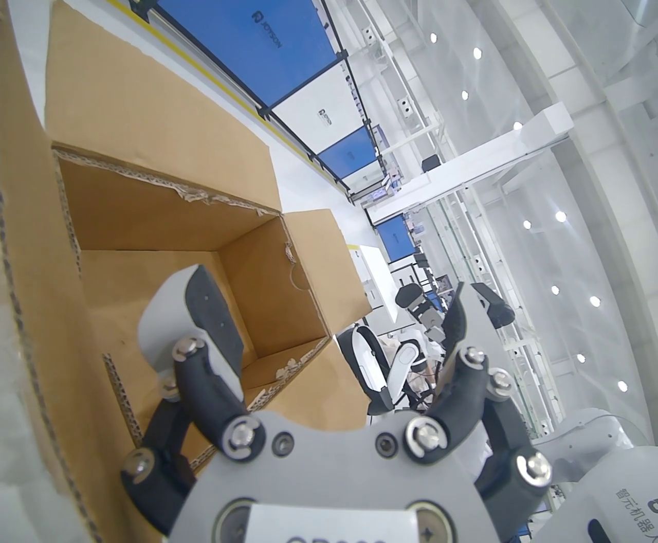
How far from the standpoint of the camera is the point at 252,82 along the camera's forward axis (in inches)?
92.62

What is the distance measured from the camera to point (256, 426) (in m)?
0.060

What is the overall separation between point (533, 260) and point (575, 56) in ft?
13.012

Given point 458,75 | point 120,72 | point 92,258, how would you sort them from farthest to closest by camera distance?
point 458,75, point 92,258, point 120,72

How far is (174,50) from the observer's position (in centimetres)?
169.2

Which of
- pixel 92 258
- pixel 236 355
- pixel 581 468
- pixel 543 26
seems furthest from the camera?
pixel 543 26

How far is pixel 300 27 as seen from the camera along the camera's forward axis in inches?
78.35

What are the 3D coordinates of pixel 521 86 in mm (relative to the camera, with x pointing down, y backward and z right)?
(-3364, -4142, 3363)

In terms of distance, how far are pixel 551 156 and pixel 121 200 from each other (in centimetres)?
616.7

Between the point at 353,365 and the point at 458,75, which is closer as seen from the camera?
the point at 353,365

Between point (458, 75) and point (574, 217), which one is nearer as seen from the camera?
point (574, 217)

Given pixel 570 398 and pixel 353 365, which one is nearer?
pixel 353 365

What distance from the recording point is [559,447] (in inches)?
16.21

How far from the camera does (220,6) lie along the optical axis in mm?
1650

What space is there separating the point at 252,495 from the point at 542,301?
7398 millimetres

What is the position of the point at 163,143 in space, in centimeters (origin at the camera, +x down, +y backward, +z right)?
(-12.2, -22.5, -16.5)

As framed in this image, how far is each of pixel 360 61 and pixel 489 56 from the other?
254.6 cm

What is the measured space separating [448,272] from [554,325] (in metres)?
2.682

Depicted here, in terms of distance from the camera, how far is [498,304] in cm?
41.1

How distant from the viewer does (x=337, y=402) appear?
322 millimetres

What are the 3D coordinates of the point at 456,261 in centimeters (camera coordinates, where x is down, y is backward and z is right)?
(-26.1, -643.0, 315.9)

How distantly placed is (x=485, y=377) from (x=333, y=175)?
4969 millimetres

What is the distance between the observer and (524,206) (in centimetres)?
536.5
